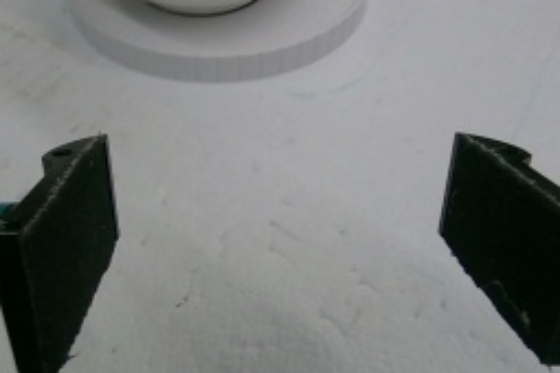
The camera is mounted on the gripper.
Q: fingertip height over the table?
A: 5.7 centimeters
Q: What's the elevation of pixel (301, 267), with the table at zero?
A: 0.0 centimeters
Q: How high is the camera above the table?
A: 15.1 centimeters
